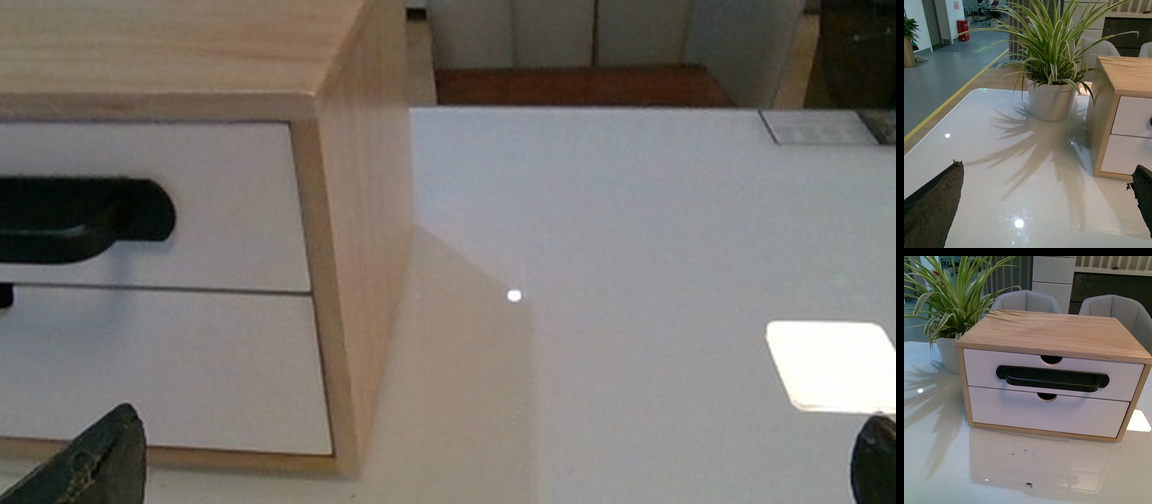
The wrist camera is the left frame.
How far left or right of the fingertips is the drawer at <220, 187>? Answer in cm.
Left by 9.2 centimeters.
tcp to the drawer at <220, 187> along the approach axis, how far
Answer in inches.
9.3 inches.
